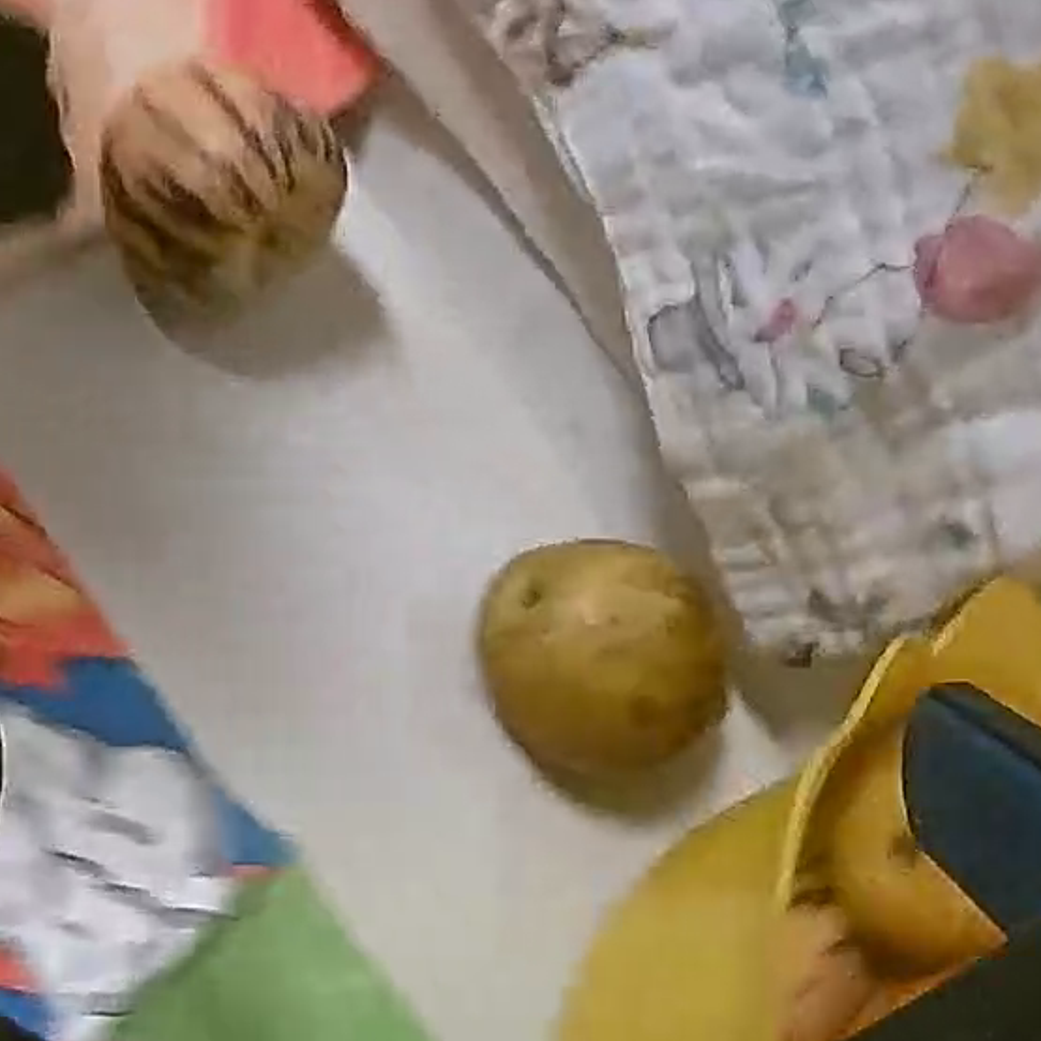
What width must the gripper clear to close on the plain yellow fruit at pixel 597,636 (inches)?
2.0 inches

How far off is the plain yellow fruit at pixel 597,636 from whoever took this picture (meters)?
0.289 meters

